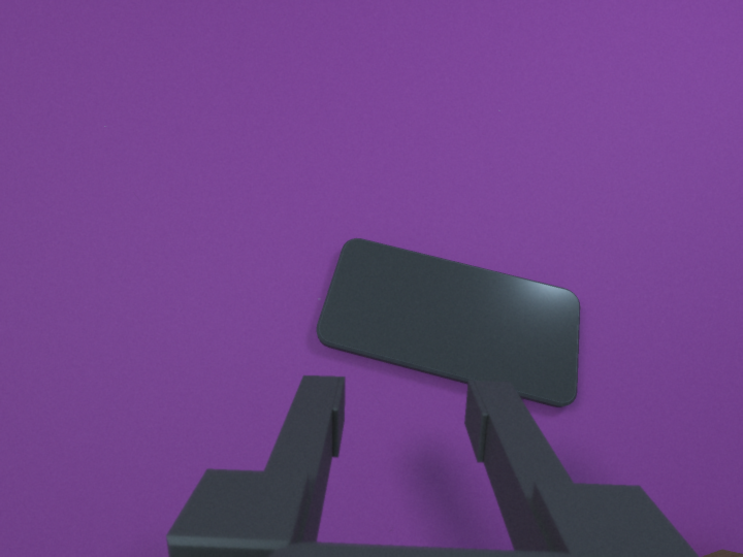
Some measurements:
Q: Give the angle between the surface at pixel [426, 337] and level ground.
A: 0°
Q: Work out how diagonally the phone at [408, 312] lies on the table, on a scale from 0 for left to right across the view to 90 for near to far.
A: 14°
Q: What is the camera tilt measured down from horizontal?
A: 65°
